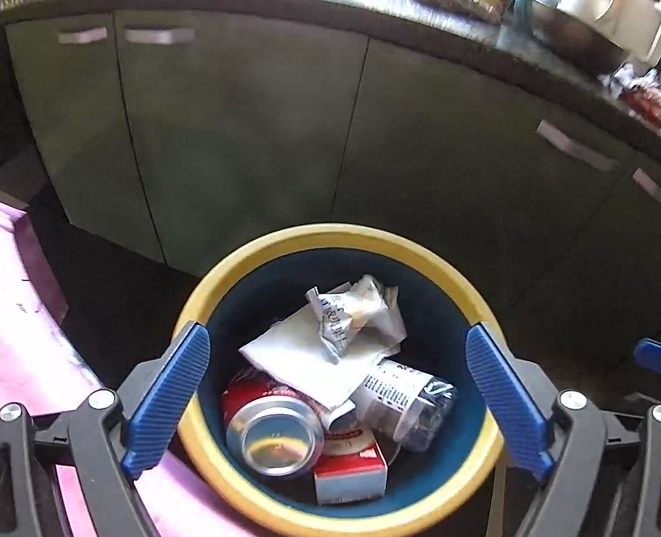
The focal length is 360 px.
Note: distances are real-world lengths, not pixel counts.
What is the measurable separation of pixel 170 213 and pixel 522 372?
2.484 feet

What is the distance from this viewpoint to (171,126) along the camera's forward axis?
525 mm

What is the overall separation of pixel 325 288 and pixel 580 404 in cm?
25.4

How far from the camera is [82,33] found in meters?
0.39

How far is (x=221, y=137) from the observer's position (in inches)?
20.48

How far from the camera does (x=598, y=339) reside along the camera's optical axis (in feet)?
2.28

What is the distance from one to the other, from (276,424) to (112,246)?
0.95 meters

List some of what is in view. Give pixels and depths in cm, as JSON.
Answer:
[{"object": "crushed red drink can", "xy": [276, 427], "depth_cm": 20.8}, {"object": "yellow-rimmed blue bin", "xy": [340, 238], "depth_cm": 28.6}]

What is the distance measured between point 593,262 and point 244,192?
2.115 ft

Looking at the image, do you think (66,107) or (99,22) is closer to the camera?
(99,22)

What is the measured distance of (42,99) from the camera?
52.8 cm

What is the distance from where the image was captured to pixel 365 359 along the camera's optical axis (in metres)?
0.27

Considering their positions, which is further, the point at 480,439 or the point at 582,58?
the point at 582,58

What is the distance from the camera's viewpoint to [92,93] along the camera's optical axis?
498mm

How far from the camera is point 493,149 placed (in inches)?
16.59

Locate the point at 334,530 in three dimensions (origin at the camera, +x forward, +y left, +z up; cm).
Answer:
(15.5, -0.1, -14.2)

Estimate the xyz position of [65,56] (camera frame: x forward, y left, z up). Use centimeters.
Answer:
(43.6, 49.8, 37.4)

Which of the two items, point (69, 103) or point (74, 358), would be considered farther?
point (69, 103)
